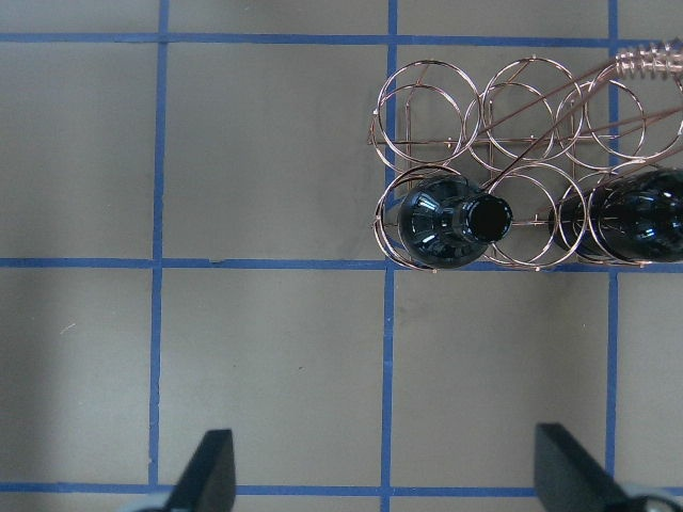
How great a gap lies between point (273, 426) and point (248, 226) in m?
0.213

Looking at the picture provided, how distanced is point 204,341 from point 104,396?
0.120 metres

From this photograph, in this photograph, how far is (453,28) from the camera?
1.721 ft

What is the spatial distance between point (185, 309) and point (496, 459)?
36.6 centimetres

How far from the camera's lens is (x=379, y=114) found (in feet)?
1.644

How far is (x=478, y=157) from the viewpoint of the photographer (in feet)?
1.631

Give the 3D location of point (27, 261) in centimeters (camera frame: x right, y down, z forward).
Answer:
(-33.8, 0.9, 51.8)

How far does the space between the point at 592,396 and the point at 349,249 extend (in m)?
0.303

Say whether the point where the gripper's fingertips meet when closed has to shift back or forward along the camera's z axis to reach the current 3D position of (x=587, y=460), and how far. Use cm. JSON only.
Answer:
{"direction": "back", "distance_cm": 3.8}

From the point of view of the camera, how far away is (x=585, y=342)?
523 millimetres

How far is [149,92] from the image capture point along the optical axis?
520mm

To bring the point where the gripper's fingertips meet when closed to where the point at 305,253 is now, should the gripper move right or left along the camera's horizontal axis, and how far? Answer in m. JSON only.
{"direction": "left", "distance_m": 0.055}

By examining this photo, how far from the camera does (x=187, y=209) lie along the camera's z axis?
1.708ft

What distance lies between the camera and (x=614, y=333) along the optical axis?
0.523m

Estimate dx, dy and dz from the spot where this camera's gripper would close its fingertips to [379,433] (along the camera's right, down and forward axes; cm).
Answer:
(2.3, 13.1, 36.2)

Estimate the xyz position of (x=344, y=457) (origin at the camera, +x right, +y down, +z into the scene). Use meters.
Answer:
(-0.004, 0.216, 0.521)

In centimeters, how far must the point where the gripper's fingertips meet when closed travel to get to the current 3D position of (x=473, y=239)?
14.3

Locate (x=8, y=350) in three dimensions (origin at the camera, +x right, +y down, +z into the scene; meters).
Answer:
(-0.359, 0.103, 0.518)

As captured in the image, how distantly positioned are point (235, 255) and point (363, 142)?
181 millimetres

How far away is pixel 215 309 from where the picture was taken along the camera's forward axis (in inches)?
20.50

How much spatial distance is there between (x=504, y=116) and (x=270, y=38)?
26.1cm

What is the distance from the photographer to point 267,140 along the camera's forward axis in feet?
1.711
